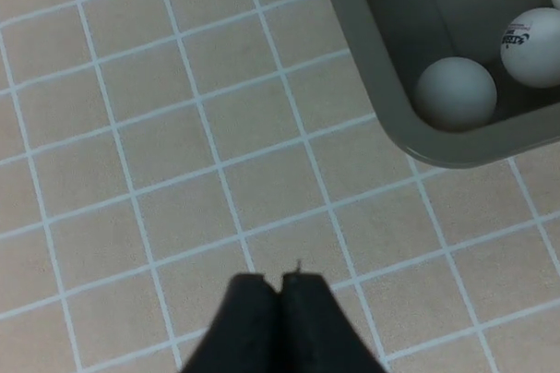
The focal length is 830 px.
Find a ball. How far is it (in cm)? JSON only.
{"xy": [544, 46], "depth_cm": 40.7}
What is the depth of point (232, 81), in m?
0.453
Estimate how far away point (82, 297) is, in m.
0.422
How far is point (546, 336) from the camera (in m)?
0.400
